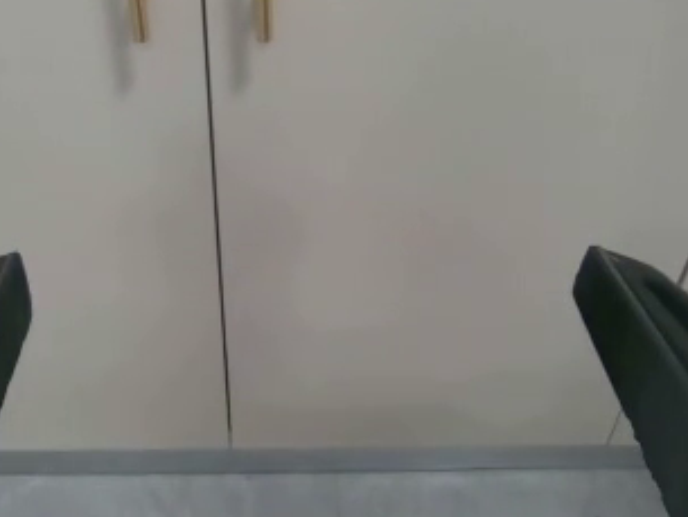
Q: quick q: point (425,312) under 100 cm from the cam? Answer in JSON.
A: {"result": true}
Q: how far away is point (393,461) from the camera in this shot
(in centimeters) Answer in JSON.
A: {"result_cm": 87.4}
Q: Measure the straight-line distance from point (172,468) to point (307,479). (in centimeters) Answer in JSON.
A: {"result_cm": 16.3}
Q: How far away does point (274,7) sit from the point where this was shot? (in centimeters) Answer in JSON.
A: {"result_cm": 49.9}
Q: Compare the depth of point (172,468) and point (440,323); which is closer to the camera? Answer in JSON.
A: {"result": "point (440,323)"}
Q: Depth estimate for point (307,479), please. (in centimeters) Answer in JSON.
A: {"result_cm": 87.2}
